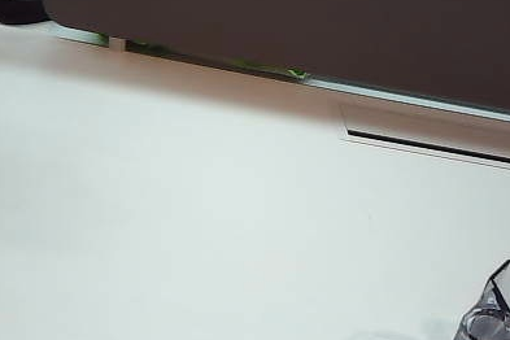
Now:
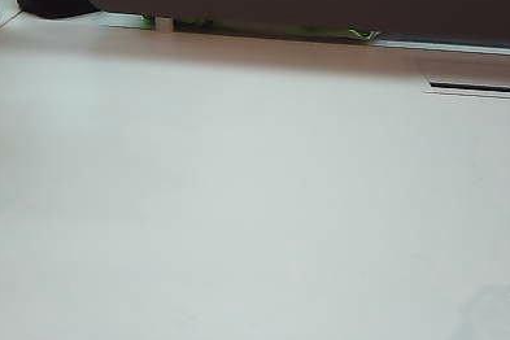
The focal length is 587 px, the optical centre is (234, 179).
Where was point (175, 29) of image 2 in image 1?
[127, 49]
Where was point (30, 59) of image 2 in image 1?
out of view
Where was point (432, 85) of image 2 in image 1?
[349, 132]
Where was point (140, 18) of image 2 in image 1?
[95, 35]
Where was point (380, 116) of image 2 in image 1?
[301, 161]
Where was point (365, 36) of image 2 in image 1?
[299, 75]
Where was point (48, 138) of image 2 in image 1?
[4, 161]
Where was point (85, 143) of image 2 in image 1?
[37, 170]
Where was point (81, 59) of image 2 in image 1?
[36, 75]
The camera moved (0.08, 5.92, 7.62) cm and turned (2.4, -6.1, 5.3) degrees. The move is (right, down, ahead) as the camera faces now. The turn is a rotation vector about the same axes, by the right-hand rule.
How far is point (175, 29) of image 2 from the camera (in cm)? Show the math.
In image 1: (127, 49)
Lens distortion: small
Corrected for the turn = (127, 49) rotated by (-2.4, 6.1, -5.3) degrees = (181, 84)
Parallax in y = 84 − 29 = 55 px
Pixels from centre = 84 − 179 = -95 px
Depth = (focal length × move down − pixels from centre × move ahead) / parallax = (587 × 5.92 − (-95) × 7.62) / 55 = (3475.04 − (-723.9)) / 55 = 4198.94 / 55 = 76.3 cm
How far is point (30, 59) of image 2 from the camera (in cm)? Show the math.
In image 1: out of view, so can't triangulate
Depth ≈ 65.8 cm
